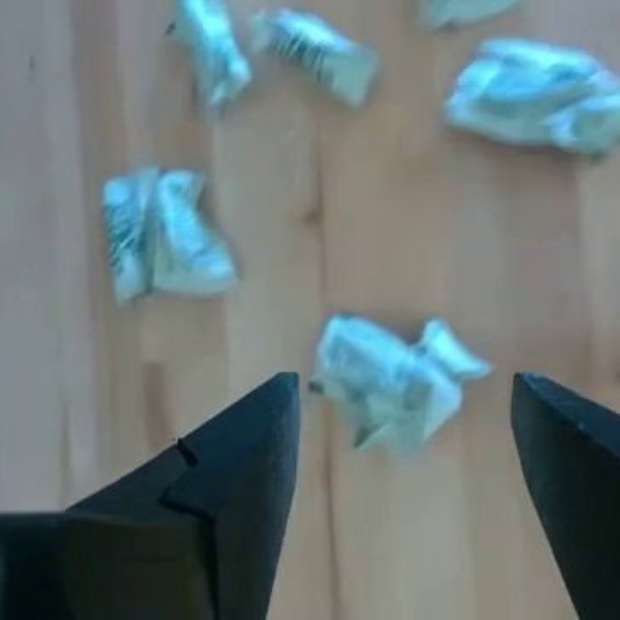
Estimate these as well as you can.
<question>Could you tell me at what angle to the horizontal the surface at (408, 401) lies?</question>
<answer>8 deg.</answer>
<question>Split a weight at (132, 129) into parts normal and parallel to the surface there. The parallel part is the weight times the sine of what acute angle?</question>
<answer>0 deg.</answer>
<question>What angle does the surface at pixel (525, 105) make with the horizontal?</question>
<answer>2 deg.</answer>
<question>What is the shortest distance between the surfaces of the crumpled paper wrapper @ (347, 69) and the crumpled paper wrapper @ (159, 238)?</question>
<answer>5.1 cm.</answer>
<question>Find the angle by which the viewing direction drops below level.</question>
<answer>64 deg.</answer>
